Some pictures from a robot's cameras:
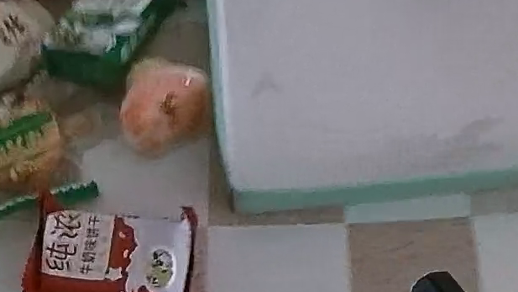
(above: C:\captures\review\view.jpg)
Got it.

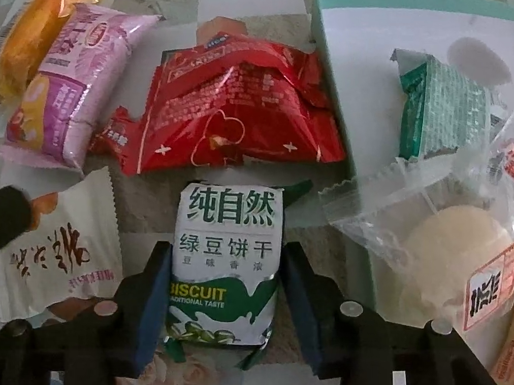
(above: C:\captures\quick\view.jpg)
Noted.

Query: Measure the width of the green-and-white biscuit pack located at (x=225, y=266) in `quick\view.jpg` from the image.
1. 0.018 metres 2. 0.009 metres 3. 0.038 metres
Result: 3
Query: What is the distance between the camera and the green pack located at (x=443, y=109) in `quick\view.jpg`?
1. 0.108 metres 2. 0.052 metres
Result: 1
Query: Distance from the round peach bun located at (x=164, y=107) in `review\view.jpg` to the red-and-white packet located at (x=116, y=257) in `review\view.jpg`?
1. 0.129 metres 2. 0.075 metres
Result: 2
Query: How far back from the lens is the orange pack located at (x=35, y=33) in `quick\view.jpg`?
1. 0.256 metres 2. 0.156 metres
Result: 2
